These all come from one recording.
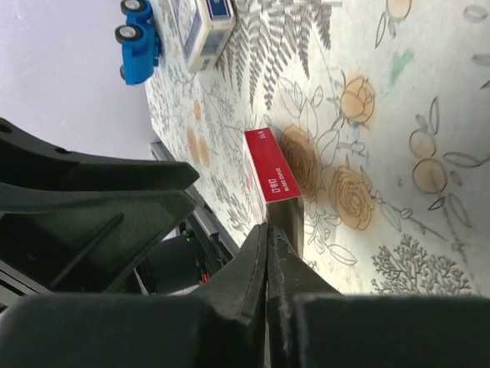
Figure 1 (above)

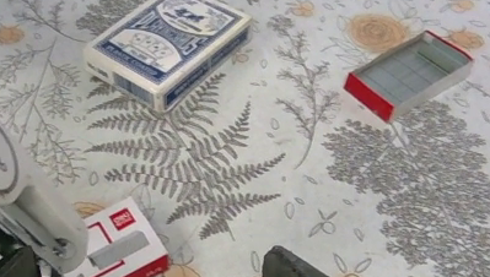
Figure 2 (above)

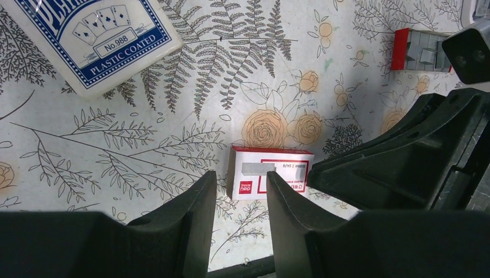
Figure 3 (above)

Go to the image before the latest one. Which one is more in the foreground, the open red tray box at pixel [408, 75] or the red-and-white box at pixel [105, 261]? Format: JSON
{"value": "red-and-white box"}
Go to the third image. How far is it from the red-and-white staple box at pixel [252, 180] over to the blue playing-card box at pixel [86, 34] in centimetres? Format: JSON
{"value_cm": 13.7}
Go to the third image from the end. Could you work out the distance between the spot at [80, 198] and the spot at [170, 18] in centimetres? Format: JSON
{"value_cm": 22.9}
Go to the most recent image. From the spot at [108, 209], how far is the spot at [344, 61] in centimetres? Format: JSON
{"value_cm": 21.9}
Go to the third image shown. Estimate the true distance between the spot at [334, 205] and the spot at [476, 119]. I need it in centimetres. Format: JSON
{"value_cm": 13.2}
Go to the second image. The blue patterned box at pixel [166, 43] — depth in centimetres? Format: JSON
{"value_cm": 32.9}
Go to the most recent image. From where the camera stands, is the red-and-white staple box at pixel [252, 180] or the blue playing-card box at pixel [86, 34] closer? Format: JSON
{"value": "blue playing-card box"}
